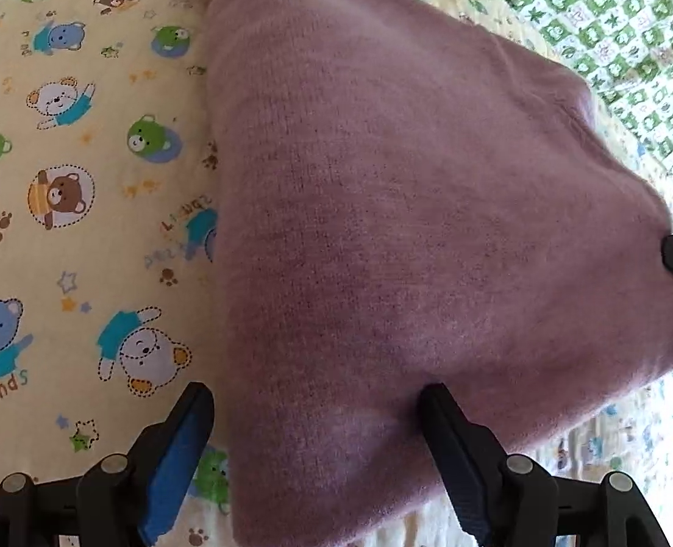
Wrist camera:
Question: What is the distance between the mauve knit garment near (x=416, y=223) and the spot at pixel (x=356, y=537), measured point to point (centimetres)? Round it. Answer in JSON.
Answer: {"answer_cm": 11}

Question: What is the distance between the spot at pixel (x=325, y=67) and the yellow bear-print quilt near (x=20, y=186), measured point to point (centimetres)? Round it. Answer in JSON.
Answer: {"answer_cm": 14}

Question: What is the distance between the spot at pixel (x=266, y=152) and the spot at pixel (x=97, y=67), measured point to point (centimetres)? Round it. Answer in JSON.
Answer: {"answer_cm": 13}

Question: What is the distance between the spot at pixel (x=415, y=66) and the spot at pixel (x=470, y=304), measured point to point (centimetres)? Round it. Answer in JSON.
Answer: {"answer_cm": 11}

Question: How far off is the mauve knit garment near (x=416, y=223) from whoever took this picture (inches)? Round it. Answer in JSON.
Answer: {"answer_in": 5}

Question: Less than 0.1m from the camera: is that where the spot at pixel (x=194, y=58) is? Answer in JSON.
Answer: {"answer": false}

